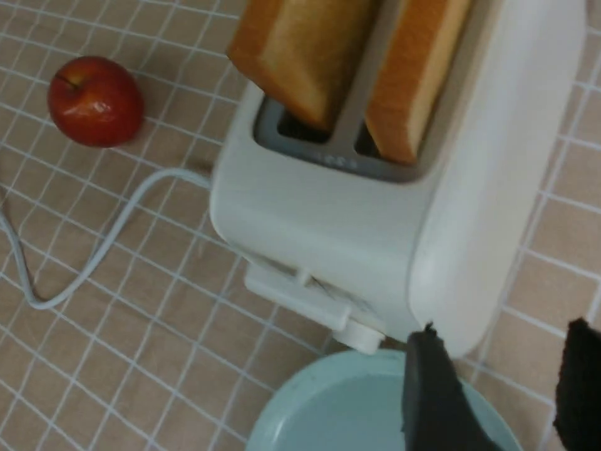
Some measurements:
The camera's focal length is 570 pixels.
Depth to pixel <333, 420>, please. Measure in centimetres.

It's roughly 38.3 cm from the lens.

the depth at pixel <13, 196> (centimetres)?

59.5 cm or so.

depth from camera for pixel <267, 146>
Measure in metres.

0.278 m or so.

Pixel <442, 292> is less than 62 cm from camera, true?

Yes.

